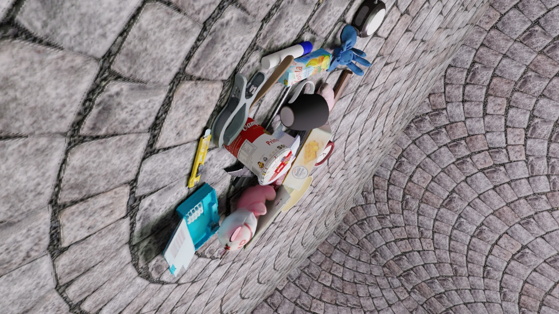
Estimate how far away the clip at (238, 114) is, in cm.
76.2
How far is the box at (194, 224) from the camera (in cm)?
92.6
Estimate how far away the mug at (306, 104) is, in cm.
94.2
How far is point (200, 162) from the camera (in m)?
0.772
